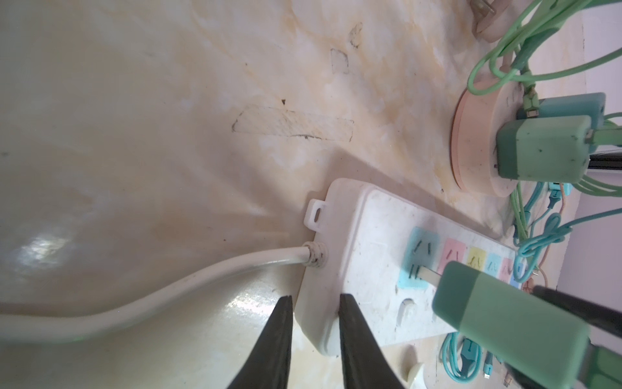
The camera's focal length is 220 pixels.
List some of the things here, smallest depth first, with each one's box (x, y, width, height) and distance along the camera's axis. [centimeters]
1. white power strip: [294, 179, 221, 177], 10.6 cm
2. green cable: [467, 0, 155, 95], 13.2 cm
3. green power adapter: [496, 115, 96, 68], 14.9 cm
4. teal cable: [513, 208, 109, 75], 21.8 cm
5. teal cable: [442, 332, 40, 51], 23.2 cm
6. green cable: [510, 190, 18, 51], 29.2 cm

